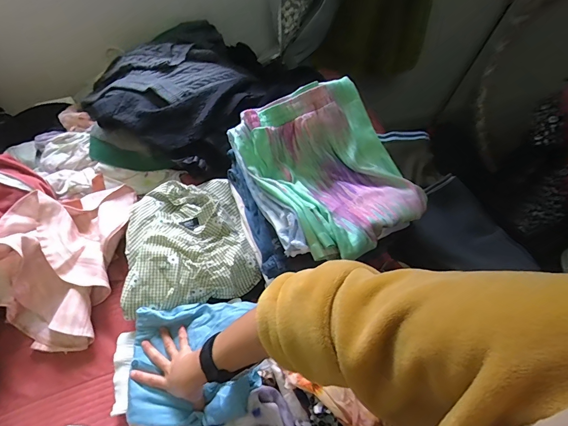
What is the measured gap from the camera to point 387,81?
4.758ft

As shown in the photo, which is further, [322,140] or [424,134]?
[424,134]

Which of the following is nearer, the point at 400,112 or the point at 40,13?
the point at 40,13

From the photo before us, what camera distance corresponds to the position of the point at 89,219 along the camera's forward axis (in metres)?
0.765

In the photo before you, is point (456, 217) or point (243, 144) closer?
point (243, 144)

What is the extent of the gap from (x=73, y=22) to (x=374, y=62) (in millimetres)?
1055

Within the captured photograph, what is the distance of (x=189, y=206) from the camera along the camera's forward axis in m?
0.757

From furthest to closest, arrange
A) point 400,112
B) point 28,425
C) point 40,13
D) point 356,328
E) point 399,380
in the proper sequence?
point 400,112, point 40,13, point 28,425, point 356,328, point 399,380

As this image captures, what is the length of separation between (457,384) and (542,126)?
40.98 inches

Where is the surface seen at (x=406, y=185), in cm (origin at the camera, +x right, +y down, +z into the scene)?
(21.4, -4.9, 63.3)

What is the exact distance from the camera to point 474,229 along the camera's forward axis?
2.299ft

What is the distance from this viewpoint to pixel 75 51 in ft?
3.410

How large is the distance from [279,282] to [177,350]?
0.987ft

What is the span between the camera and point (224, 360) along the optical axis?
473 millimetres

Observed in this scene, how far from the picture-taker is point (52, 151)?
2.808 ft

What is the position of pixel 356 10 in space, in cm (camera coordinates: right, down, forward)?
(24.9, -71.2, 123.7)

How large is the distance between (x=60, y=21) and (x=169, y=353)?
39.19 inches

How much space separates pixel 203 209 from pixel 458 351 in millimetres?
605

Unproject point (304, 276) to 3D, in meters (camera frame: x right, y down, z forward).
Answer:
(0.022, 0.070, 0.390)

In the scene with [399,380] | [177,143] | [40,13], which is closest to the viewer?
[399,380]

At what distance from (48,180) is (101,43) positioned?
1.666 ft

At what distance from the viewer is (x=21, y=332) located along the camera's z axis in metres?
0.641

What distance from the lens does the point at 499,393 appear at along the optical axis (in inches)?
7.24
